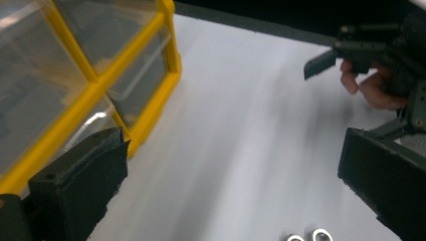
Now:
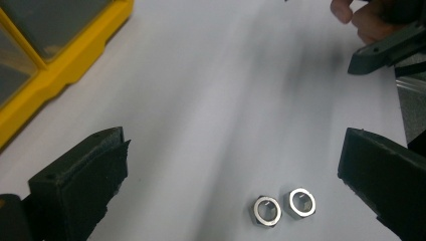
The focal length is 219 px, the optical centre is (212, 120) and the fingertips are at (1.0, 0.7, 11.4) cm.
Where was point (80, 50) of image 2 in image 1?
[149, 118]
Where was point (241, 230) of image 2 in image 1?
out of view
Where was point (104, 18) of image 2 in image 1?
[163, 89]
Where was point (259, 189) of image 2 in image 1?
[289, 228]
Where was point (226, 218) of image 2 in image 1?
out of view
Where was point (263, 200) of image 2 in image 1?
[293, 238]
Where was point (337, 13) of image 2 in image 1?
[346, 86]
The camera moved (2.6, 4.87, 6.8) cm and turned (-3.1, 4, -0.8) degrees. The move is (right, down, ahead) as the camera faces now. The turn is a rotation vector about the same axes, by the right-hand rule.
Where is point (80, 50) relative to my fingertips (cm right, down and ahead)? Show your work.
In image 1: (149, 118)
Lens distortion: small
Corrected for the turn = (149, 118) rotated by (3.1, -4, 0.8) degrees = (132, 105)
Parallax in y = 105 - 50 = 55 px
Pixels from centre = 105 - 120 = -15 px
Depth = (focal length * move down - pixels from centre * move ahead) / parallax = (219 * 4.87 - (-15) * 6.8) / 55 = (1066.53 - (-102)) / 55 = 1168.53 / 55 = 21.2 cm
Right of the camera: about -12.9 cm
Down from the camera: about -6.9 cm
Offset = (right, down, depth) - fingertips = (-12.9, -6.9, 21.2) - (1.0, 0.7, 11.4) = (-13.9, -7.6, 9.8) cm
Would the fingertips close on that exact spot? no
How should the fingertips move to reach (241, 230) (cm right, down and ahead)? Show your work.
In image 1: out of view, so can't triangulate
Estimated depth: about 16.4 cm
Right of the camera = (x - centre x) * depth / focal length = (241 - 212) * 16.4 / 219 = 2.2 cm
Down from the camera = (y - centre y) * depth / focal length = (230 - 120) * 16.4 / 219 = 8.2 cm
Offset = (right, down, depth) - fingertips = (2.2, 8.2, 16.4) - (1.0, 0.7, 11.4) = (1.2, 7.5, 5.0) cm
Would the fingertips close on that exact spot? no
